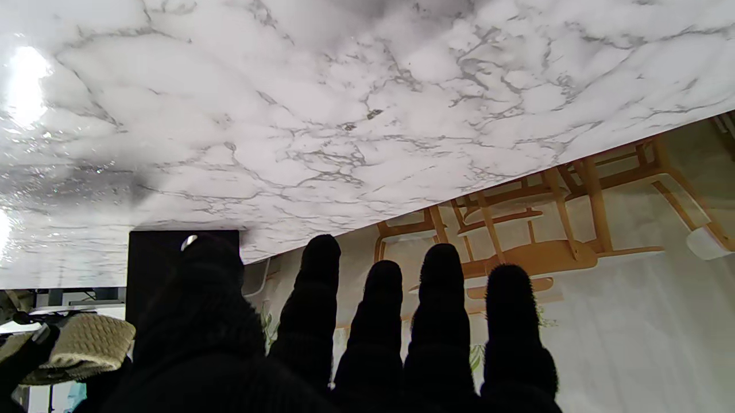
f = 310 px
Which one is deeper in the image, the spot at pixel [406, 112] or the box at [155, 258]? the box at [155, 258]
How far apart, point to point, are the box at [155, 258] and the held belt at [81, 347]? about 209 millimetres
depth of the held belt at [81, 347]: about 244 millimetres
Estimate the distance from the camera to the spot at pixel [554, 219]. about 572 millimetres
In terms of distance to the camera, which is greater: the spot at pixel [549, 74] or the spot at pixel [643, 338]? the spot at pixel [643, 338]
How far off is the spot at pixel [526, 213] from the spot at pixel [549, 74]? about 418 millimetres
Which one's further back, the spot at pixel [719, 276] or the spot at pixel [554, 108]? the spot at pixel [719, 276]
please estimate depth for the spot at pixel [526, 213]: about 593 millimetres
